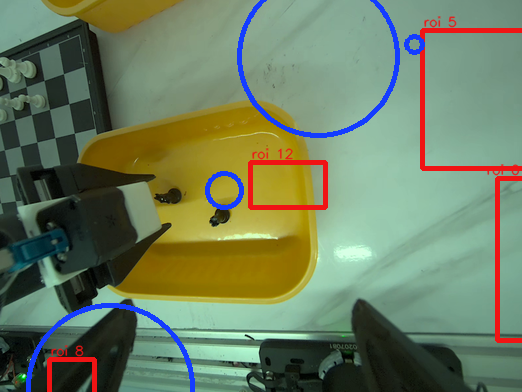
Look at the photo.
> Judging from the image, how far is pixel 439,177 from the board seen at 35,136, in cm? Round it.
49
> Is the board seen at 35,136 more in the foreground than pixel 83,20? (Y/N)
N
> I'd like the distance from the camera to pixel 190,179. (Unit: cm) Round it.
26
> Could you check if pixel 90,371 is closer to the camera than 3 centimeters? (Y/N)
N
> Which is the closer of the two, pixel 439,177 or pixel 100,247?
pixel 100,247
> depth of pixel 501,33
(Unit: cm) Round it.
19
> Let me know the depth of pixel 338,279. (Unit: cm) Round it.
25
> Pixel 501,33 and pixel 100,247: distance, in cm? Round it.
32
